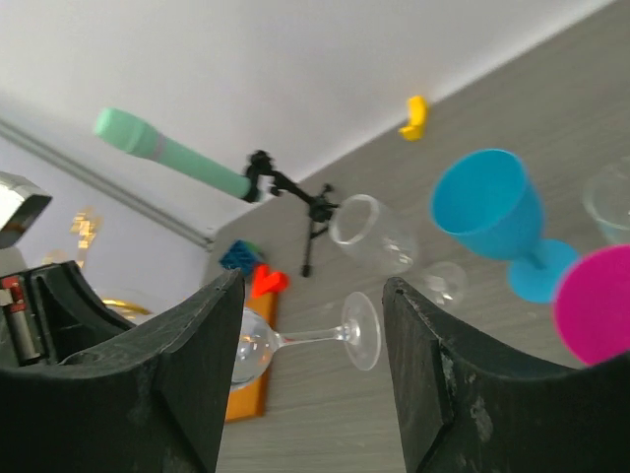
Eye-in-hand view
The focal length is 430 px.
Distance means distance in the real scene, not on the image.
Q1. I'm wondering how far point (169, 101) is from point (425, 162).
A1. 20 inches

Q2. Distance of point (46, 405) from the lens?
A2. 2 inches

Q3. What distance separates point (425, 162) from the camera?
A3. 26 inches

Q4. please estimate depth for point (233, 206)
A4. 42 inches

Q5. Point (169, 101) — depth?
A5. 32 inches

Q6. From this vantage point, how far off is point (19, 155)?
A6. 35 inches

